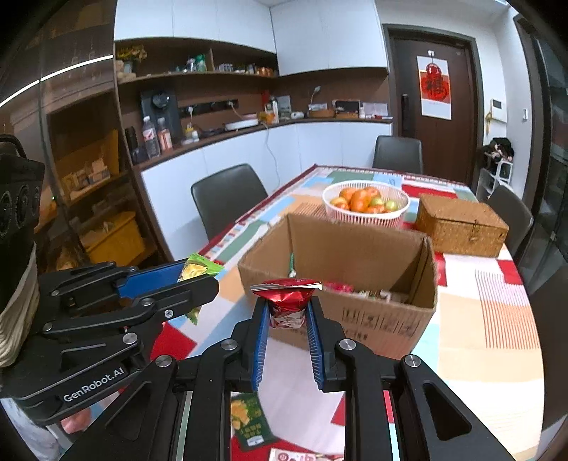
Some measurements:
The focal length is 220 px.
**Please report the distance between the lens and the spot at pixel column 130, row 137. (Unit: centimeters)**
83.7 cm or so.

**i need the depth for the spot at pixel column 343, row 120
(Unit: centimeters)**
The camera is 163.5 cm from the spot at pixel column 343, row 120.

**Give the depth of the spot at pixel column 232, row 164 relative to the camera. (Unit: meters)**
I'd estimate 1.270 m.

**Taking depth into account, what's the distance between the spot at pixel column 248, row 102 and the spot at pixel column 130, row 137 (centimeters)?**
Approximately 132.3 cm.

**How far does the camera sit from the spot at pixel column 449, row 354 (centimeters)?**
It's roughly 23.9 cm from the lens.

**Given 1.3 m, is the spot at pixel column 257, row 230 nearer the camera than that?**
yes

